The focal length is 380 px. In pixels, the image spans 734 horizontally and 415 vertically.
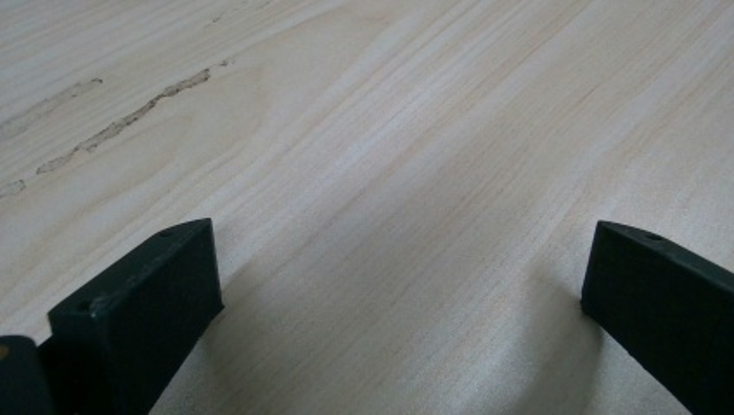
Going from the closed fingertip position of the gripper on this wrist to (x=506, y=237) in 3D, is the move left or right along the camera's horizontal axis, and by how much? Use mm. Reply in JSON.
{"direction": "right", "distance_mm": 30}

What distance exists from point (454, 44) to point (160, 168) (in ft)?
0.367

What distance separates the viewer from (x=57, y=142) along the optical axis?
0.393ft

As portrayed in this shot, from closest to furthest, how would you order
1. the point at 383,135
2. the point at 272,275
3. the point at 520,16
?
the point at 272,275 < the point at 383,135 < the point at 520,16

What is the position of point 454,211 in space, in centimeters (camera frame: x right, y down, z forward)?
(2.6, 0.1, 11.0)

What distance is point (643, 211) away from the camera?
110 mm

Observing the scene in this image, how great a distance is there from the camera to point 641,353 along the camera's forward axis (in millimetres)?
72

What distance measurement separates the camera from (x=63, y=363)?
5.4 cm

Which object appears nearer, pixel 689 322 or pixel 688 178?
pixel 689 322

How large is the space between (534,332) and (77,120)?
15.4 cm

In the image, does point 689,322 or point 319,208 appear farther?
point 319,208

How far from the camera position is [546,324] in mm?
96

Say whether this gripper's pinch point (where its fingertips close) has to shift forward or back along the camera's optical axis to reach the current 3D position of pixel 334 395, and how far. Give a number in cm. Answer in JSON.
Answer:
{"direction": "back", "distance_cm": 2.5}

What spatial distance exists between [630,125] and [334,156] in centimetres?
9.9

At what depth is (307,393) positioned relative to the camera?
8.9cm

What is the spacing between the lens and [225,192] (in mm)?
113

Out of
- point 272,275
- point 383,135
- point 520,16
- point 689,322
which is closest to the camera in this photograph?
point 689,322

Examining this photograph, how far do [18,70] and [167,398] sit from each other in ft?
0.430

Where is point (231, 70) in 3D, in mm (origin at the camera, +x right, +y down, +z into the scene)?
(-49, -50, 135)

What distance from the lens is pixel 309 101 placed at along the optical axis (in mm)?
129

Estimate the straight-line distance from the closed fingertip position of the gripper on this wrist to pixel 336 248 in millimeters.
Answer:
20

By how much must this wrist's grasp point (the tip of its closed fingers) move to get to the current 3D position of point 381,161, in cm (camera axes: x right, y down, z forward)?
(-0.5, -2.2, 0.4)

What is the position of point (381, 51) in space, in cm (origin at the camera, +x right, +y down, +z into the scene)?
(0.5, -5.8, 13.9)

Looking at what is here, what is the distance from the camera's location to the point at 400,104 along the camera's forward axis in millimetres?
128

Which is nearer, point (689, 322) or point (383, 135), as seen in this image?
point (689, 322)

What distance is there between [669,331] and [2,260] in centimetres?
15.7
